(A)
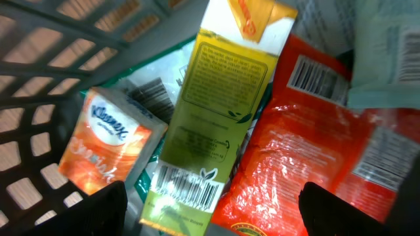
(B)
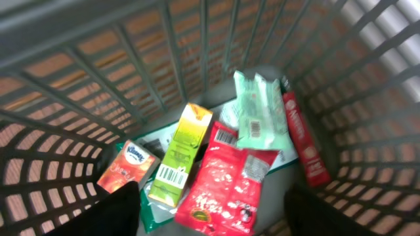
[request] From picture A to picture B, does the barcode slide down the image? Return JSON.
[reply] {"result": "yes"}
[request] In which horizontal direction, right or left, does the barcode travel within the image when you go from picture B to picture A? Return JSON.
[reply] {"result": "right"}
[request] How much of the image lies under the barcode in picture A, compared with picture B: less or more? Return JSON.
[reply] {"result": "more"}
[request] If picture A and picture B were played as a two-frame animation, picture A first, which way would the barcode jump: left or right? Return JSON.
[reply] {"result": "left"}
